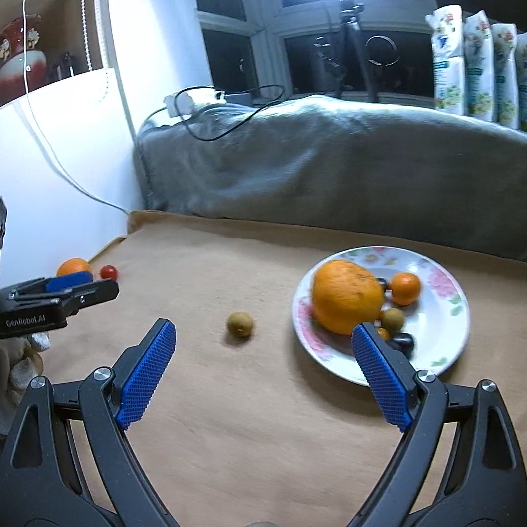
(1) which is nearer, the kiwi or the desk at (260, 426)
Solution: the desk
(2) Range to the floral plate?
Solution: 0.185 m
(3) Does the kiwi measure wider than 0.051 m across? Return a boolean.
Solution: false
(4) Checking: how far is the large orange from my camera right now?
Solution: 0.196 m
